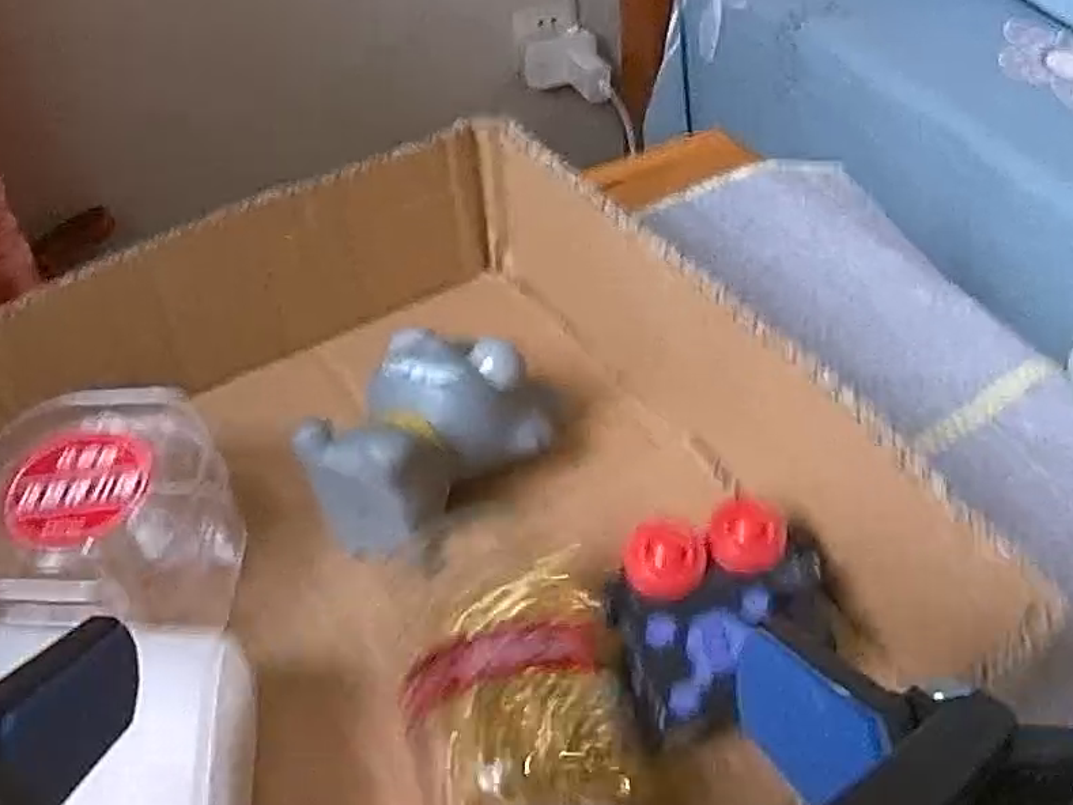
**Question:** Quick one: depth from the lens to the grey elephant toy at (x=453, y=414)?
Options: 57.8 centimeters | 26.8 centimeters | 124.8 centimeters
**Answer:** 26.8 centimeters

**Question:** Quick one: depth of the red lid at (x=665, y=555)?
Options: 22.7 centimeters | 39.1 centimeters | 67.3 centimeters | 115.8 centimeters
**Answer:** 22.7 centimeters

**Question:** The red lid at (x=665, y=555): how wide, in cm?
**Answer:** 1.9 centimeters.

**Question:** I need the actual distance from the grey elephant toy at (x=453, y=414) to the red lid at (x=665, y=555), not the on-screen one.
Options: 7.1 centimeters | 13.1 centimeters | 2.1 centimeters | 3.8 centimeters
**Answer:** 7.1 centimeters

